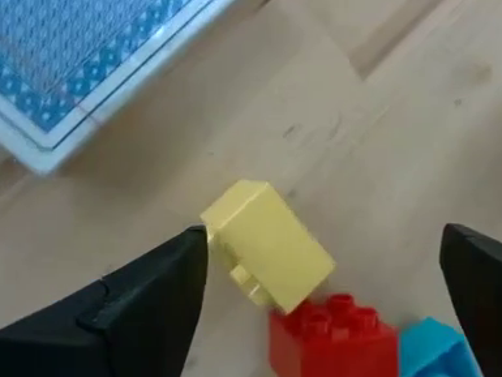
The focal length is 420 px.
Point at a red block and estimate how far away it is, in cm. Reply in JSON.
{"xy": [334, 359], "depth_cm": 12.1}
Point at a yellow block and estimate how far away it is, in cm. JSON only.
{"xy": [279, 262], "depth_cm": 11.4}
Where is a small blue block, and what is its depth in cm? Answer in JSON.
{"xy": [438, 367], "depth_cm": 14.9}
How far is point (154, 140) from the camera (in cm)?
13.2
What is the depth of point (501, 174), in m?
0.180
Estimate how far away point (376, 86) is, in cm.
15.8
